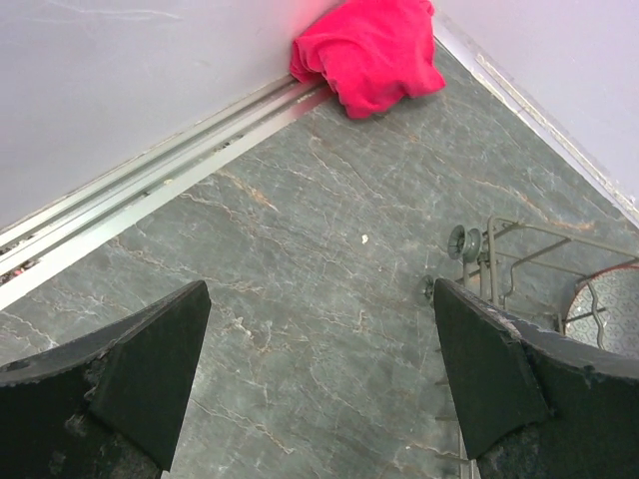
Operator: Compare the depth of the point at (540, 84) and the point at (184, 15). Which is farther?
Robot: Looks like the point at (540, 84).
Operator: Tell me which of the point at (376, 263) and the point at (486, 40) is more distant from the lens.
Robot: It's the point at (486, 40).
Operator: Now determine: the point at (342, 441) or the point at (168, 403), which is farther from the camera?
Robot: The point at (342, 441), by depth.
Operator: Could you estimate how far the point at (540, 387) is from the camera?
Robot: I'd say 0.068m.
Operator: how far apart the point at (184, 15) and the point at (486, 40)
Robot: ~0.419m
